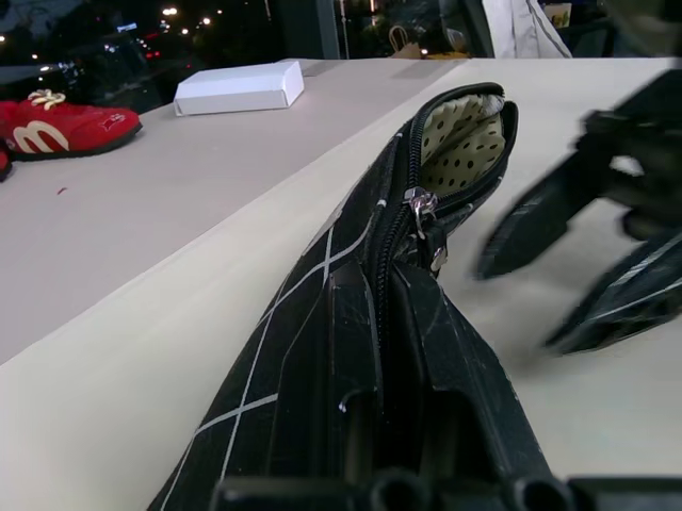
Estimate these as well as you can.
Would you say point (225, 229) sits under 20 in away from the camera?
yes

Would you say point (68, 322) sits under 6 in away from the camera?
no

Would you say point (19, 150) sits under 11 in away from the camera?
no

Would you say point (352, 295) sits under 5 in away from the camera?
yes

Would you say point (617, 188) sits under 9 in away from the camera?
yes

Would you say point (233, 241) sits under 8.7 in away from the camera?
no

